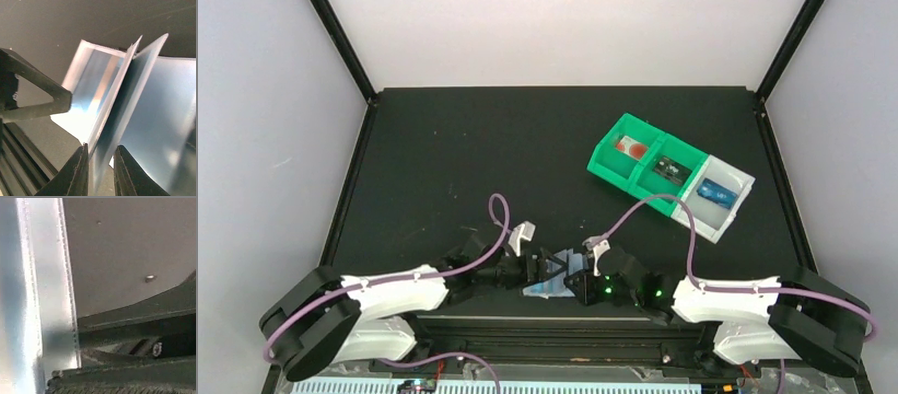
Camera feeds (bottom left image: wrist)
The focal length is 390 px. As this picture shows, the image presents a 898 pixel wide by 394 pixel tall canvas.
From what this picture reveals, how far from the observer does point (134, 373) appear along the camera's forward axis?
0.125 meters

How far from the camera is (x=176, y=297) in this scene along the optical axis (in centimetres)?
15.2

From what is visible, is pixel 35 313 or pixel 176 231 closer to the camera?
pixel 35 313

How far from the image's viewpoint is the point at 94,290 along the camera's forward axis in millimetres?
255

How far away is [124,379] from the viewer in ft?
0.402

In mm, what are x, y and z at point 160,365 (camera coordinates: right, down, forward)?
(19, 22, 127)

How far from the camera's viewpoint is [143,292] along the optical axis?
1.063 ft

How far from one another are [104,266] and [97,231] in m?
0.026

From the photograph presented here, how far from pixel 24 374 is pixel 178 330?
0.201 ft

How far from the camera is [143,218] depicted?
0.310m

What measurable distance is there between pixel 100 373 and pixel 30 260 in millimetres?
41

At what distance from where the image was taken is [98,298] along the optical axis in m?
0.260

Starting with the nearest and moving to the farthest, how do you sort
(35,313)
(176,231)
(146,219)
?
(35,313) < (146,219) < (176,231)

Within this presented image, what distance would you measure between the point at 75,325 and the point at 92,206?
12.6cm

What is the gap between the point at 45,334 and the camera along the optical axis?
128 mm

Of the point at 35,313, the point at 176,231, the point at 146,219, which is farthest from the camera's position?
the point at 176,231

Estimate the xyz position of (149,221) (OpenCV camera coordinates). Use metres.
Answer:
(0.042, -0.062, 0.320)

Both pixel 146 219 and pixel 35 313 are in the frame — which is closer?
pixel 35 313

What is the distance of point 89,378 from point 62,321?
0.021 meters

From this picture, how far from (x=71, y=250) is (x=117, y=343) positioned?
0.307 feet

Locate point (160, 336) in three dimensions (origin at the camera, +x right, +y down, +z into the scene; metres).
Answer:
(0.023, 0.015, 0.153)

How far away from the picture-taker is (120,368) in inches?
4.95
